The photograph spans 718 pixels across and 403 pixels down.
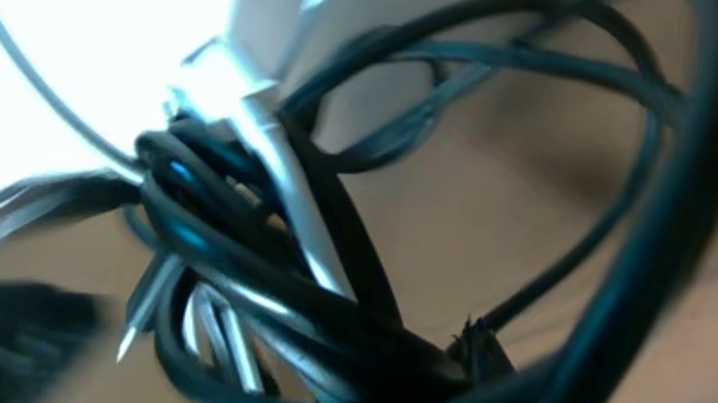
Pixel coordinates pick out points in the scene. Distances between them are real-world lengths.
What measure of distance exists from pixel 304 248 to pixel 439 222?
6.42 inches

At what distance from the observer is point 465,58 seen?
246 mm

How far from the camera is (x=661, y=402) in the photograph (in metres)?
0.17

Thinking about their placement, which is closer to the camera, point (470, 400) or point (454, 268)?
point (470, 400)

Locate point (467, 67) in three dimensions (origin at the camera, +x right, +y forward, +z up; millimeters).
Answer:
(45, 245, 56)

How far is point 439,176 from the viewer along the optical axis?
0.26 meters

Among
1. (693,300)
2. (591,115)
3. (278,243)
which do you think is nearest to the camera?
(278,243)

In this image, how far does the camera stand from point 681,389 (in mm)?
164

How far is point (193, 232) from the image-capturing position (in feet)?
0.34

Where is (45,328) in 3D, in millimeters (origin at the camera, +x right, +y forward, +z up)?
(-89, 177, -36)

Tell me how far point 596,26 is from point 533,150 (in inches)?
1.85

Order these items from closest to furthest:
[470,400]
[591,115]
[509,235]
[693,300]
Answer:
1. [470,400]
2. [693,300]
3. [591,115]
4. [509,235]

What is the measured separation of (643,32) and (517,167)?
0.07m

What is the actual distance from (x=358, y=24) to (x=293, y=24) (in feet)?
0.34

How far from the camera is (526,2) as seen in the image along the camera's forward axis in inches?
8.37

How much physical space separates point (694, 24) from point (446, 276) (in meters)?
0.14

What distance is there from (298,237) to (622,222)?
10.9 cm

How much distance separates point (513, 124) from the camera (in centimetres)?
21.9

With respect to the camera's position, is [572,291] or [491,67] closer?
[572,291]

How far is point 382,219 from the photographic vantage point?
30.6 centimetres

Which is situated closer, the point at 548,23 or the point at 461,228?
the point at 548,23

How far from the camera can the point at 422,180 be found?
0.28 meters

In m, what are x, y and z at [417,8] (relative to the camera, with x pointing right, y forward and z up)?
(0.030, 0.302, 0.099)
